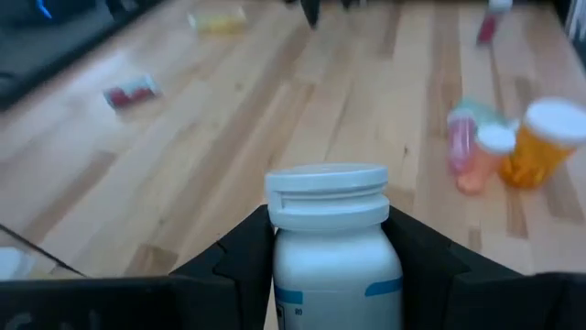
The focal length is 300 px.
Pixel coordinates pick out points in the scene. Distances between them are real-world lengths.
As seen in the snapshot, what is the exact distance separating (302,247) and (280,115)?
0.287m

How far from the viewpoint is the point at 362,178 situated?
0.084m

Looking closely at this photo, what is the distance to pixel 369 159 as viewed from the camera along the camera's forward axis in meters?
0.300

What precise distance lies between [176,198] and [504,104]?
37.4cm

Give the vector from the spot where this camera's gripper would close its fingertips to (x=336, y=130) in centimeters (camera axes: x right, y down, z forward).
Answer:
(3.5, -6.1, 22.2)

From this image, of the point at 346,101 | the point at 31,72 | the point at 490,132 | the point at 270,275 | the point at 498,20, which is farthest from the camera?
the point at 31,72

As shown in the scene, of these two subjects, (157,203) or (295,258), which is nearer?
(295,258)

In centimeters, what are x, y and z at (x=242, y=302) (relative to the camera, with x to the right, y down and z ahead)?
(-1.2, 3.0, 6.5)

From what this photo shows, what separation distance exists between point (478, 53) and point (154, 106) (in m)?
0.451

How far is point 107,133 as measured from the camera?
360 mm

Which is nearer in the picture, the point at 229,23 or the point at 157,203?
the point at 157,203

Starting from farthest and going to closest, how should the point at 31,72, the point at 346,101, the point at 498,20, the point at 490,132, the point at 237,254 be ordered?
the point at 31,72 > the point at 498,20 > the point at 346,101 > the point at 490,132 > the point at 237,254

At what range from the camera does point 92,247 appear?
258 millimetres

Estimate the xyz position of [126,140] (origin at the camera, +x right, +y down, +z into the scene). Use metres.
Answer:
(-0.200, -0.032, 0.348)

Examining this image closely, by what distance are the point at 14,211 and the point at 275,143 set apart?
0.880 feet

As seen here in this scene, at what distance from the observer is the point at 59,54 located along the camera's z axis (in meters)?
0.485

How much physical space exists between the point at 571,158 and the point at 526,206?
84 mm

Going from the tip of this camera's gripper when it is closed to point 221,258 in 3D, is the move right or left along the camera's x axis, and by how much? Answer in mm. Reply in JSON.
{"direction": "left", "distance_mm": 27}

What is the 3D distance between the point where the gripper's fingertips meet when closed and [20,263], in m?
0.139

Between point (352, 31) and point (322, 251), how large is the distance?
1.580 ft

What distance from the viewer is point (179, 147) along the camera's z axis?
13.16 inches

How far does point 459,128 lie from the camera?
0.961 ft

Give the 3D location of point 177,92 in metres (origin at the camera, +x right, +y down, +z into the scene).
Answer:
(-0.164, -0.105, 0.408)

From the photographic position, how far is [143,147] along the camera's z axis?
0.339m

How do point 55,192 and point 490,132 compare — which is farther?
point 55,192

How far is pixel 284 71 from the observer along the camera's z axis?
0.421m

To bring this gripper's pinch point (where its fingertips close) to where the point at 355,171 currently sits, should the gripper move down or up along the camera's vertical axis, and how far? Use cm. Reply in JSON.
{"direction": "up", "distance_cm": 1.8}
